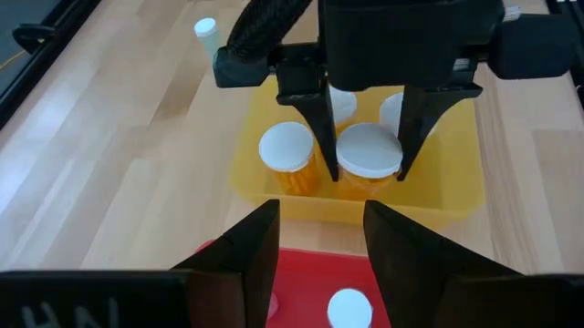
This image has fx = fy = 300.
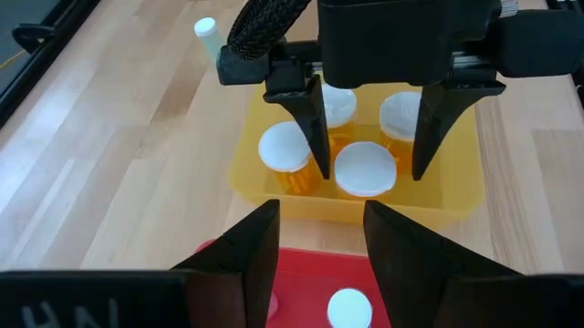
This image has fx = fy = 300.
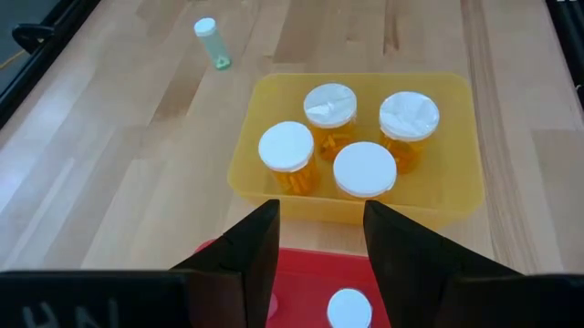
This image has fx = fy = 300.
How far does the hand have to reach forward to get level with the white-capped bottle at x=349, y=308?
0.042 m

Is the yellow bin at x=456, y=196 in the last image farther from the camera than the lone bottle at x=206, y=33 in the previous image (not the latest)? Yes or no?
no

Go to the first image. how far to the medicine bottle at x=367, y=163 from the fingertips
0.097 m

